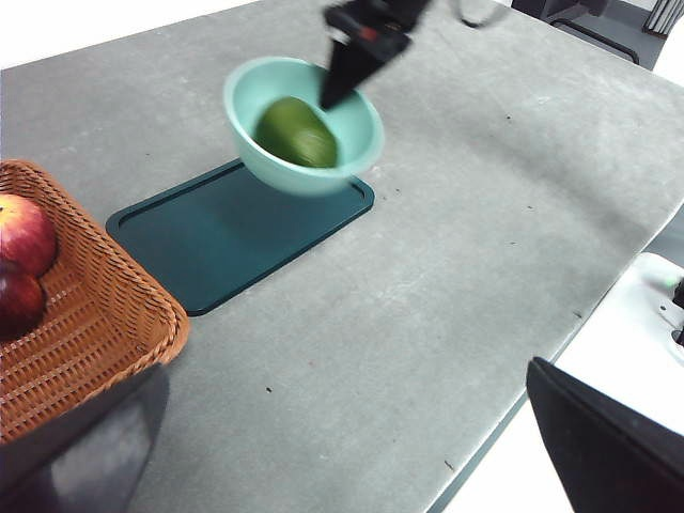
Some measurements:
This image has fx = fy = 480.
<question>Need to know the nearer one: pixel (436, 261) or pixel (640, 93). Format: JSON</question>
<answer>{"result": "pixel (436, 261)"}</answer>
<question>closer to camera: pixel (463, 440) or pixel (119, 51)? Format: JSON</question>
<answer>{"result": "pixel (463, 440)"}</answer>
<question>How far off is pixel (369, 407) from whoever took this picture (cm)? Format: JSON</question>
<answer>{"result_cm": 41.1}</answer>
